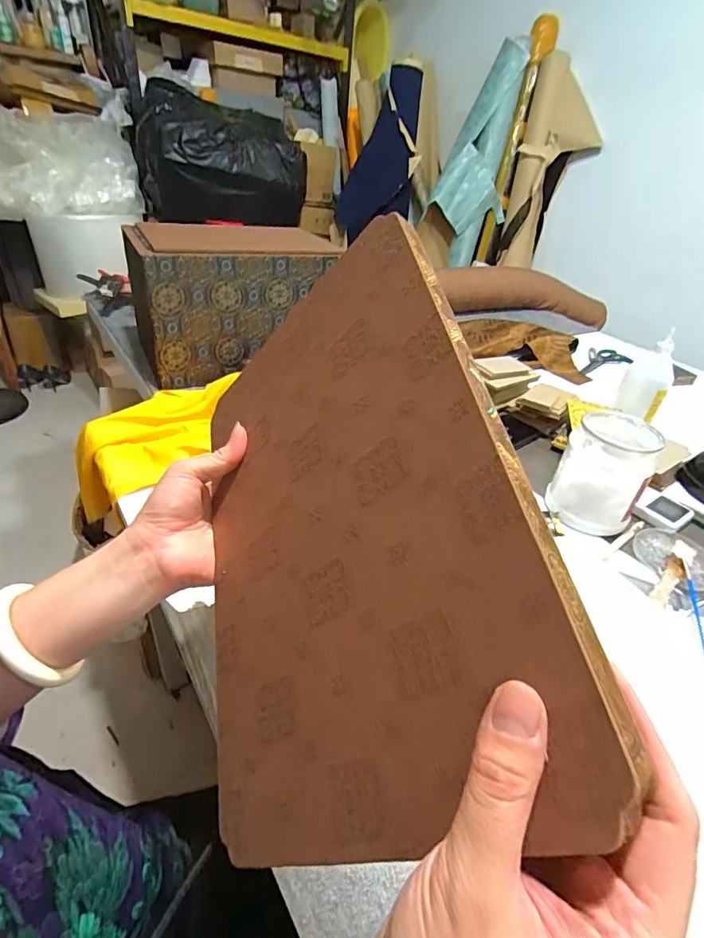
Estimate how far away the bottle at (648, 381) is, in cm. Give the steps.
Edges: (674, 328), (628, 414)
True size: about 18.2 cm
Apparent size = sqrt((674 - 628)^2 + (414 - 328)^2) = 98 px
Focal length: about 470 px
Depth = focal length * true size / apparent size = 470 * 18.2 / 98 = 87.3 cm
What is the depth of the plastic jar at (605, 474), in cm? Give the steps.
Edges: (627, 415), (578, 532)
True size: about 18.2 cm
Apparent size = sqrt((627 - 578)^2 + (532 - 415)^2) = 127 px
Depth = focal length * true size / apparent size = 470 * 18.2 / 127 = 67.4 cm
